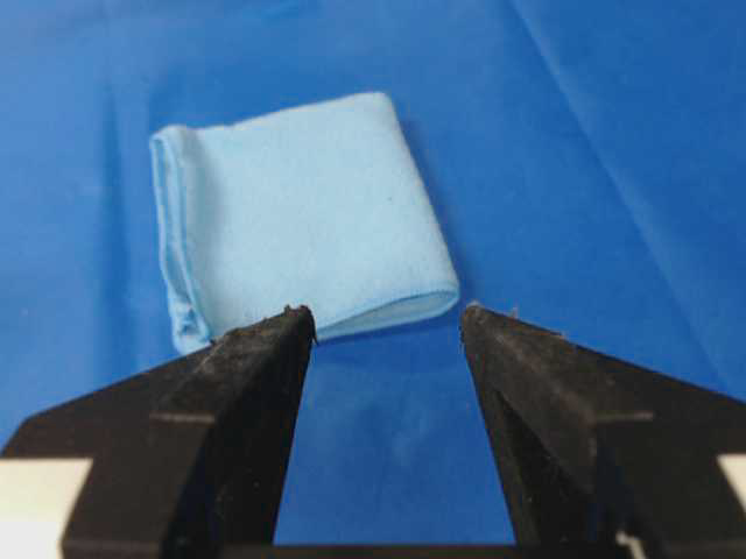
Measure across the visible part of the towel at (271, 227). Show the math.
Real span ≈ 14.4 cm
Edges: (160, 246), (429, 201)
Span in pixels = √((429 - 160)² + (246 - 201)²) = 273 px
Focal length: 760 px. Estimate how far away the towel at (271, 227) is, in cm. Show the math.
Depth = focal length · real span / span in pixels = 760 · 14.4 / 273 = 40.1 cm
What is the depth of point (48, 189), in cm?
44.4
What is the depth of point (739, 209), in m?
0.41
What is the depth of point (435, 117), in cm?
46.1
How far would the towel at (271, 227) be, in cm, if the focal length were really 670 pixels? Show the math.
Depth = focal length · real span / span in pixels = 670 · 14.4 / 273 = 35.3 cm
